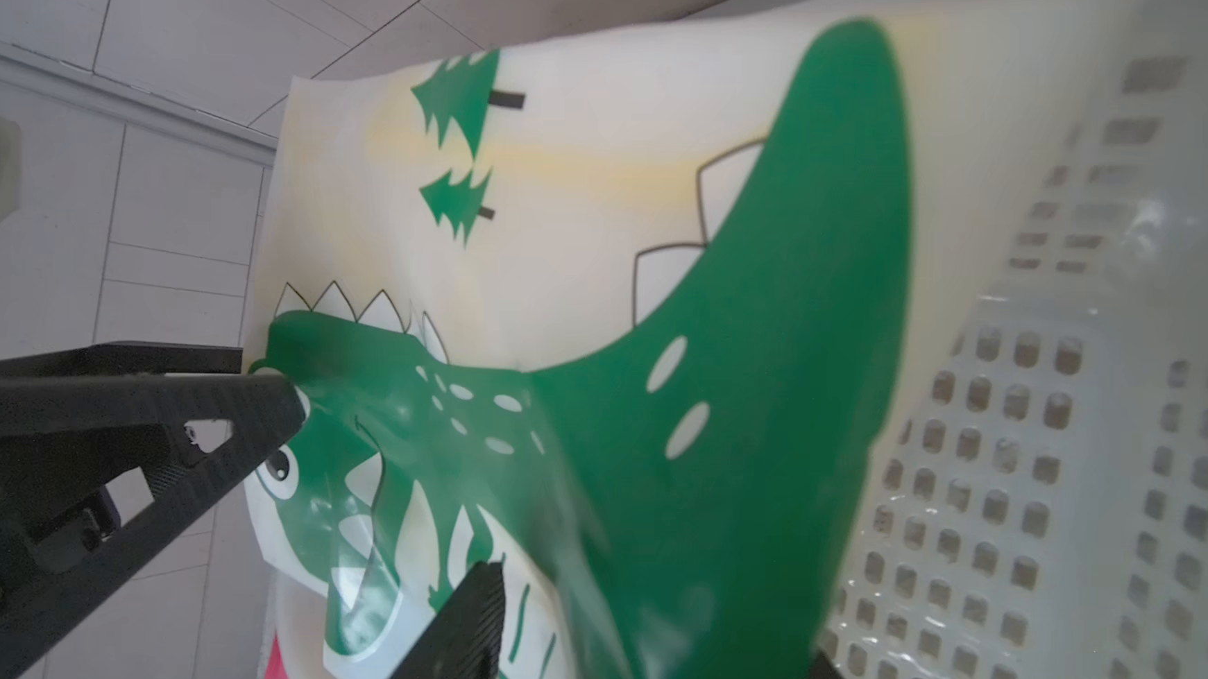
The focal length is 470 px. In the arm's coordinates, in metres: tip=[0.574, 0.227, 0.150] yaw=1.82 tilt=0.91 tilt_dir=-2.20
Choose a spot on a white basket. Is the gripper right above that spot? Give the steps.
White basket: at (1073, 560)
Where the gripper would land: (813, 494)
Error right in the image ≈ 0.074 m
Error up in the image ≈ -0.009 m
Image right, in the arm's axes = (cos(yaw), sin(yaw)) = (cos(1.82), sin(1.82)) = (-0.247, 0.969)
Image up, in the arm's axes = (-sin(yaw), cos(yaw)) = (-0.969, -0.247)
Move = error right · image right + error up · image up = 0.074 · (-0.247, 0.969) + (-0.009) · (-0.969, -0.247) = (-0.010, 0.074) m
Target = tip + move = (0.574, 0.227) + (-0.010, 0.074) = (0.564, 0.301) m
Distance to move = √((-0.010)² + 0.074²) = 0.075 m
Lined up (within 0.02 m)? 0.075 ≥ 0.02, so no
